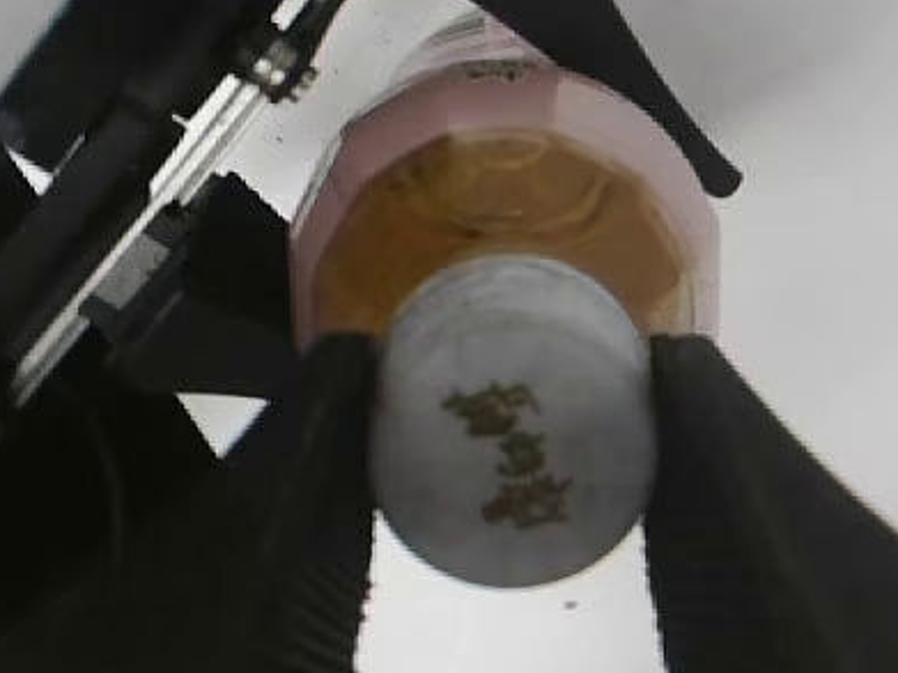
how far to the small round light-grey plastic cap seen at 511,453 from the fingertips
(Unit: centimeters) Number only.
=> 1.1
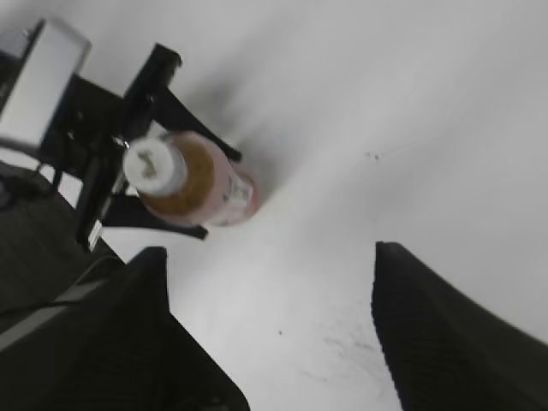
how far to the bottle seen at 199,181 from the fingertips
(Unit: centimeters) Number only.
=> 15.3
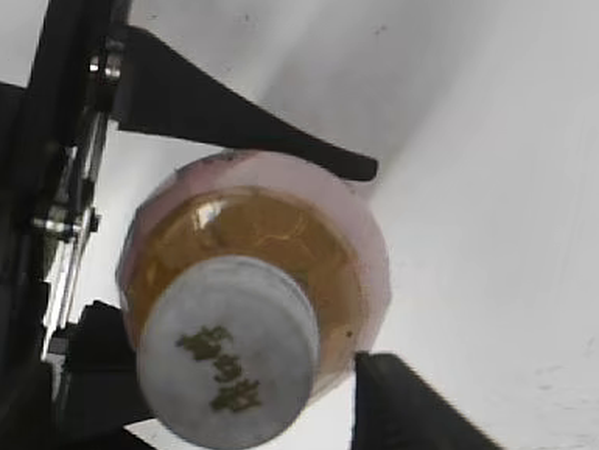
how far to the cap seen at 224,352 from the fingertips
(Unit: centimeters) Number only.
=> 1.1
